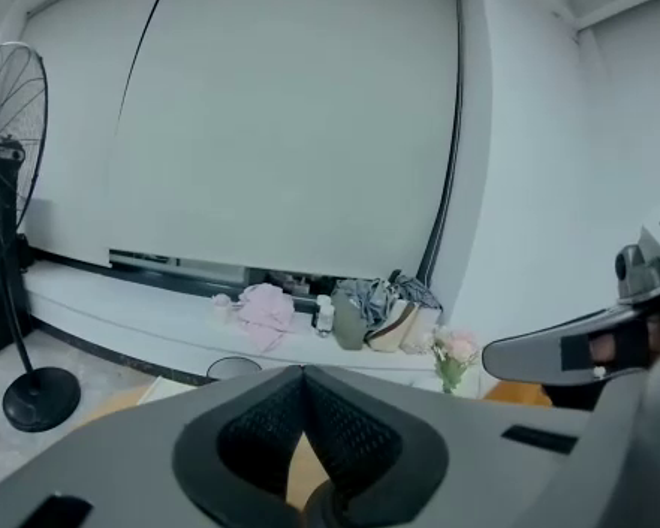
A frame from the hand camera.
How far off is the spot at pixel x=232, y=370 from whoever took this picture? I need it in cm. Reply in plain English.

From where the picture was taken, the spot at pixel x=232, y=370 is about 81.8 cm away.

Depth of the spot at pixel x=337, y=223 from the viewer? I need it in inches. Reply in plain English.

The camera sees the spot at pixel x=337, y=223 at a depth of 37.9 in.

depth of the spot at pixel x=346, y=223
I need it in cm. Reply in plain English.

The range from the camera to the spot at pixel x=346, y=223 is 96.9 cm.

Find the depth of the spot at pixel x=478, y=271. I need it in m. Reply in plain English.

In this image, the depth of the spot at pixel x=478, y=271 is roughly 0.881 m.

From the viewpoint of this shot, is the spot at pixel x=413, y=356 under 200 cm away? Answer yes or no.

Yes.

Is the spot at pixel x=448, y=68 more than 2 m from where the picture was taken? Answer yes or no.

No.

